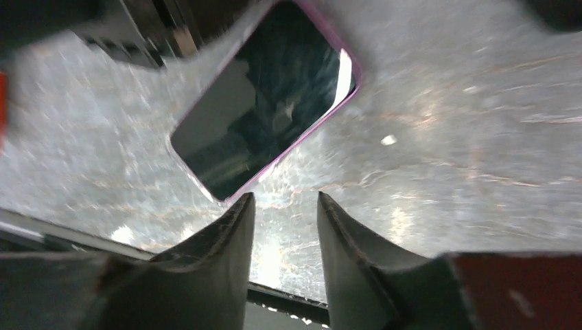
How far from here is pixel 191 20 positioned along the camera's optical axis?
0.411 feet

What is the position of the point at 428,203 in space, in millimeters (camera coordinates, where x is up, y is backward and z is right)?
(-26, -202, 95)

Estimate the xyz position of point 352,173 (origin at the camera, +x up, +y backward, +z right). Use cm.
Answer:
(-0.6, -21.1, 4.5)

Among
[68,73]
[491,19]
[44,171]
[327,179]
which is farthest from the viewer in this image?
[44,171]

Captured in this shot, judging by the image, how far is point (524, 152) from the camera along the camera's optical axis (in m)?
0.177

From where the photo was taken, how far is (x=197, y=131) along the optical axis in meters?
0.235

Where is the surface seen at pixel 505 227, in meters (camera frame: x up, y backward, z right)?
(-0.041, -0.193, 0.142)

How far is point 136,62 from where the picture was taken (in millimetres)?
136

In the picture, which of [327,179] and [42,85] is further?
[42,85]

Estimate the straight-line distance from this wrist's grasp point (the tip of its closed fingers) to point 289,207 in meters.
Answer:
0.087

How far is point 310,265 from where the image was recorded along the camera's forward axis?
24.7cm

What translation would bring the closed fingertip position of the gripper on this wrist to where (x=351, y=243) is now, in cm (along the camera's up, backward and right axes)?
(-0.4, 6.5, 2.0)

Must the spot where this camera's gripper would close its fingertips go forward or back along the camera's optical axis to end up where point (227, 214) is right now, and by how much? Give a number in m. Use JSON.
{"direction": "back", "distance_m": 0.038}

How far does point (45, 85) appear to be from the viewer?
265 millimetres

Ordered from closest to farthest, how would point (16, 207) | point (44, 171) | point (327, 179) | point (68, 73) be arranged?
point (327, 179)
point (68, 73)
point (44, 171)
point (16, 207)

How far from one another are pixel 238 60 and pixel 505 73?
16.5 cm

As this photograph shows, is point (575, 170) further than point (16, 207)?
No

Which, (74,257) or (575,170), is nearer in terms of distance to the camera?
(74,257)

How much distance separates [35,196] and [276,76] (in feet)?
1.007

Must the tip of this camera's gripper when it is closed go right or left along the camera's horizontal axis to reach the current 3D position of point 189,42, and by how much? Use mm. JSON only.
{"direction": "left", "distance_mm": 38}

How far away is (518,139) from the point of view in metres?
0.175

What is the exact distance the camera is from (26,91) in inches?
10.74

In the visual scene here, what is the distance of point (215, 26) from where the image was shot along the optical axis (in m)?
0.143

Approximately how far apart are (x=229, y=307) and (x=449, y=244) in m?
0.181

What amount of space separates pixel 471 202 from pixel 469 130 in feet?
0.159

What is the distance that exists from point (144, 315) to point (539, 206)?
227 mm

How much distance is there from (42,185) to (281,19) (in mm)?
304
